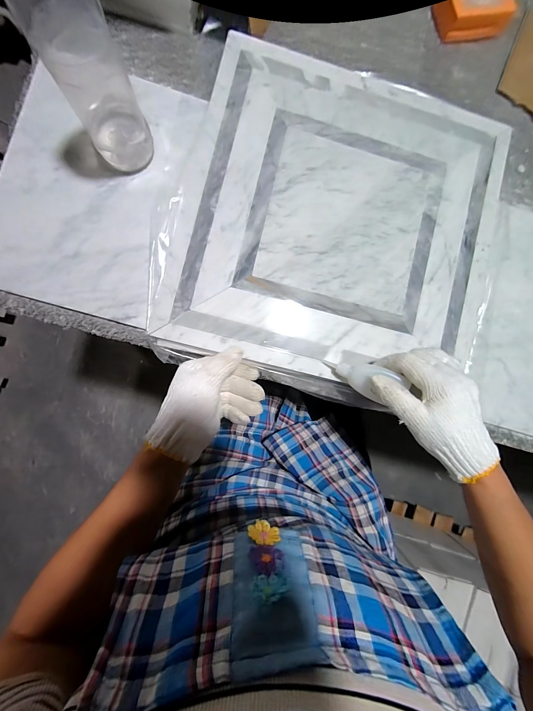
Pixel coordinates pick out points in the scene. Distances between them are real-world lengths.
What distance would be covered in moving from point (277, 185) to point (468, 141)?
0.279 m

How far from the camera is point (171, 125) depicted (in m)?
0.351

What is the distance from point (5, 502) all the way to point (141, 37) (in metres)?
1.470

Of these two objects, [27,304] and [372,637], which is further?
[27,304]

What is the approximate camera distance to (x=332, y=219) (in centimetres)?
35.3

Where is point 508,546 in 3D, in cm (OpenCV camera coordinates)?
(22.2, 17.5, 25.5)

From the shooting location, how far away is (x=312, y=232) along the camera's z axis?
0.350 meters

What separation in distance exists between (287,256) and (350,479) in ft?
1.040

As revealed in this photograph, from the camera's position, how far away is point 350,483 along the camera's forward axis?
0.385m

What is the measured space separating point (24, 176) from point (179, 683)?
1.625 ft

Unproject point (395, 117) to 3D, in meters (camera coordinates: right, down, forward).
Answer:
(0.173, -0.319, 0.372)

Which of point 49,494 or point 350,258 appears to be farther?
point 49,494

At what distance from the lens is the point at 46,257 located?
33.1 cm

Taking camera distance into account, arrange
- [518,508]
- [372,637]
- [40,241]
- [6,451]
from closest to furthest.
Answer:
[372,637], [518,508], [40,241], [6,451]

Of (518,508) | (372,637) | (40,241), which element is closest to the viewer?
(372,637)

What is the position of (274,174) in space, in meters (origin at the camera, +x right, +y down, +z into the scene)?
(0.010, -0.229, 0.350)

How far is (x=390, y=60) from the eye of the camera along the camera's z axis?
40.8cm

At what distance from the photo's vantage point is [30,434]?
1069mm

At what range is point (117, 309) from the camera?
0.336m

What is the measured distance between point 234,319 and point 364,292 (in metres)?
0.170

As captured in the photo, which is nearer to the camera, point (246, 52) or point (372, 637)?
point (372, 637)

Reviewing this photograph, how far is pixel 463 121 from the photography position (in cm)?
38.6

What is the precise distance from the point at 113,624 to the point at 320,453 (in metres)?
0.299
